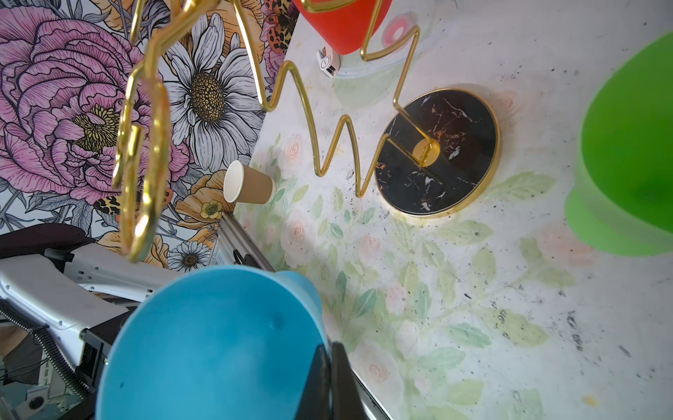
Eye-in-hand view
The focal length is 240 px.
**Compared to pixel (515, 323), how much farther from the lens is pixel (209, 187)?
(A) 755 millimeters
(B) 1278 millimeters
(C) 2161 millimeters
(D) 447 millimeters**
(D)

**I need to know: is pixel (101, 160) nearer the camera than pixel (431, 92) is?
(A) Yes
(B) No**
(B)

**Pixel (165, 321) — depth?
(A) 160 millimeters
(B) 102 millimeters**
(B)

